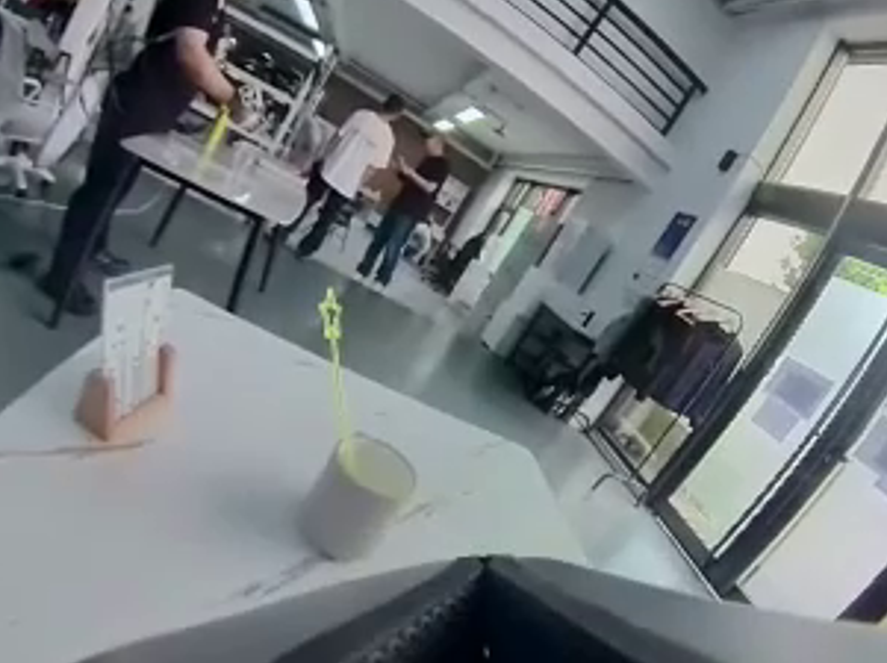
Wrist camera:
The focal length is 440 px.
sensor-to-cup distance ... 36.2 cm
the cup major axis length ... 12.0 cm
